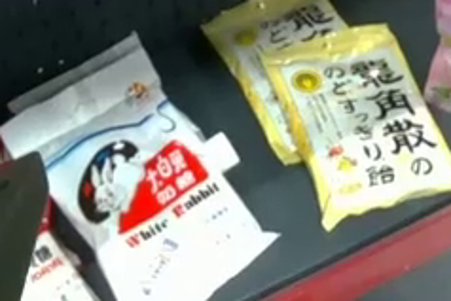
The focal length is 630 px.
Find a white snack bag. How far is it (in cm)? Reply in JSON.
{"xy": [154, 207], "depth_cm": 49.6}
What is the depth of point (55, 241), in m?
0.478
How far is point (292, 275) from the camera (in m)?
0.505
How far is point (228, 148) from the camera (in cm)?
53.6
